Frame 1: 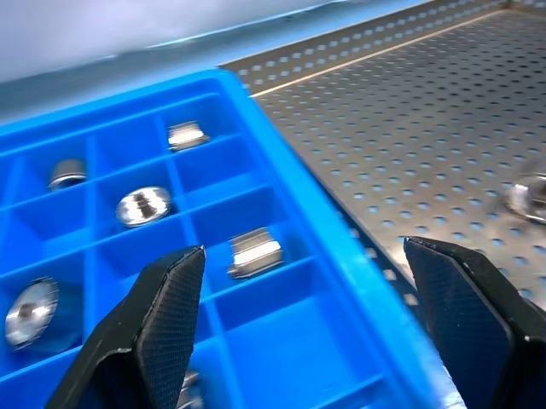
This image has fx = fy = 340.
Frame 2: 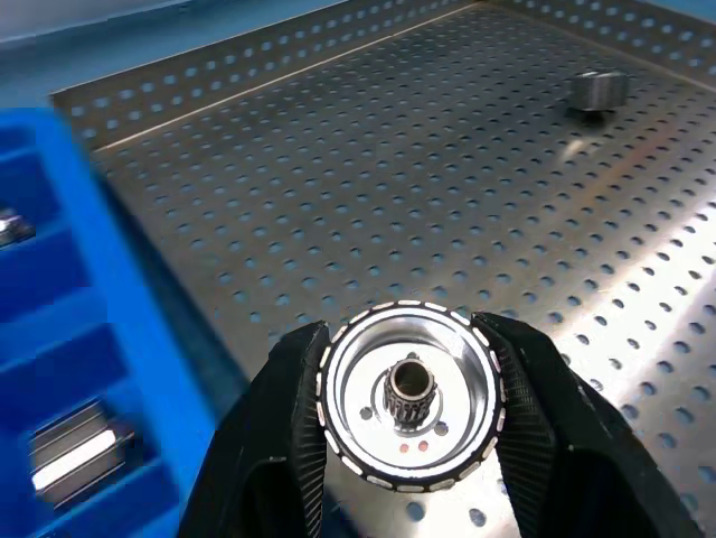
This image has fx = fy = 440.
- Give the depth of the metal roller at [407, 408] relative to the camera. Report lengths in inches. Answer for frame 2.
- 3.2 inches
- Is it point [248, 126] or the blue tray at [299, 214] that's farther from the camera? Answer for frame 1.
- point [248, 126]
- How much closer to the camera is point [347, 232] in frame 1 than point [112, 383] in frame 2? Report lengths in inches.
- 1.3 inches
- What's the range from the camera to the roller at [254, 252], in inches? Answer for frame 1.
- 6.3 inches
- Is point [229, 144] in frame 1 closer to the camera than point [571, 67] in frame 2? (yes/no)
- yes
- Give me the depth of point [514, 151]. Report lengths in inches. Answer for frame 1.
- 10.1 inches
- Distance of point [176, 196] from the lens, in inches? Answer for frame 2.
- 10.3 inches
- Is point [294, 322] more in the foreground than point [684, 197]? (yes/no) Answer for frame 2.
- yes
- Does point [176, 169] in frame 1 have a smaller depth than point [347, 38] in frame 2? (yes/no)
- yes
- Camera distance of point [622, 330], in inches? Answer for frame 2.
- 8.2 inches
